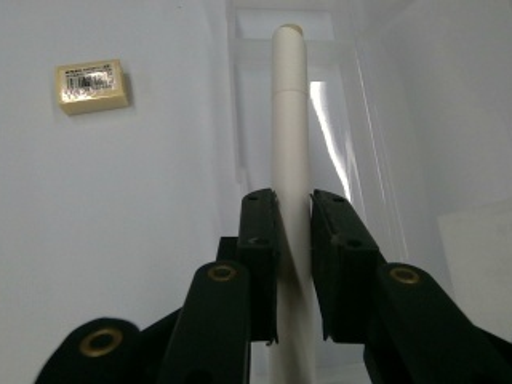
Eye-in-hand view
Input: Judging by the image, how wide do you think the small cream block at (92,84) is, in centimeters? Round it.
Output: About 3cm.
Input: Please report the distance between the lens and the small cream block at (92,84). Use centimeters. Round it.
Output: About 18cm.
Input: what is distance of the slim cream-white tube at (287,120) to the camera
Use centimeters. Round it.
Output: About 11cm.
